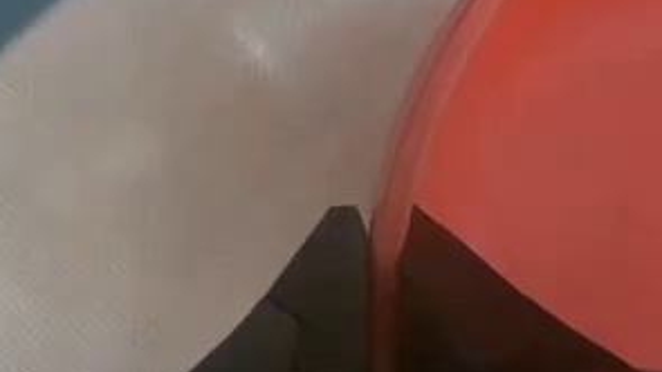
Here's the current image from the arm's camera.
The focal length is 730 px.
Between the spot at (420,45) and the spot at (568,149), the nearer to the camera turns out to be the spot at (568,149).
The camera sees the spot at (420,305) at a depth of seventy-six millimetres.
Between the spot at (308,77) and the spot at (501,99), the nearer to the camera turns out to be the spot at (501,99).
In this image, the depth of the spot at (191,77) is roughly one hundred seventy-two millimetres.
